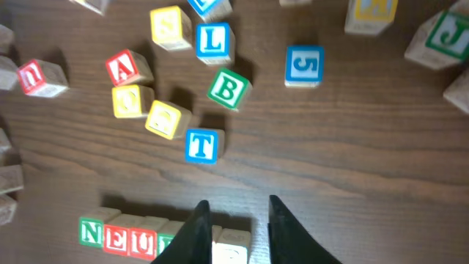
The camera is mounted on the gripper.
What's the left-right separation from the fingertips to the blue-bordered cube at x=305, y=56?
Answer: right by 6.1 centimetres
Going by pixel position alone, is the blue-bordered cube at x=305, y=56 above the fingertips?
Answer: yes
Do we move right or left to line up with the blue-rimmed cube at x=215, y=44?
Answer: left
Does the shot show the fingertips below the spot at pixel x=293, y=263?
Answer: no
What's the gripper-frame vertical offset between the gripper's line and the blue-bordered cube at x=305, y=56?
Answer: up by 4.5 centimetres
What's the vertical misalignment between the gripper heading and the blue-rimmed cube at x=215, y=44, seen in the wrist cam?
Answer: up by 5.3 centimetres
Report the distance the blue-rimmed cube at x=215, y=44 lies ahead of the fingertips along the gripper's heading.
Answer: approximately 15.6 centimetres
